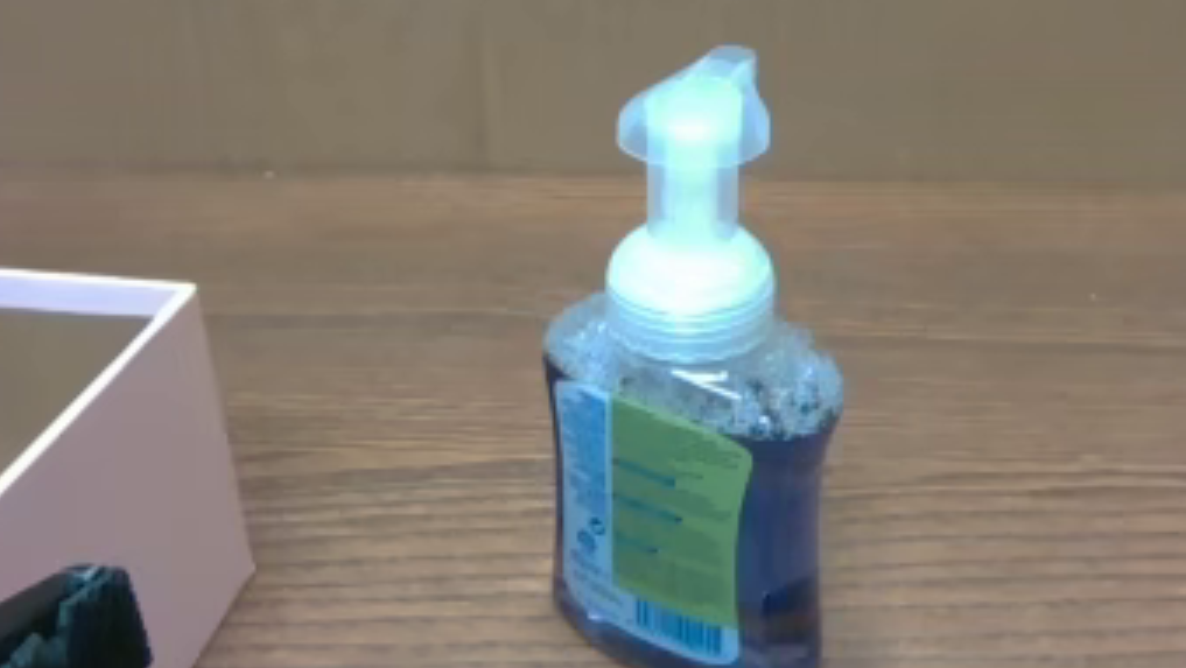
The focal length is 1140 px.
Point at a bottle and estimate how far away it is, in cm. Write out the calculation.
Location: (694, 386)
Endpoints: (547, 375), (837, 375)
Apparent size = 837 - 547 = 290 px
True size ≈ 7.5 cm
Distance = focal length * true size / apparent size = 1140 * 7.5 / 290 = 29.5 cm
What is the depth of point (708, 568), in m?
0.293
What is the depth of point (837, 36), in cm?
60.0
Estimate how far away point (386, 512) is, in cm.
38.2
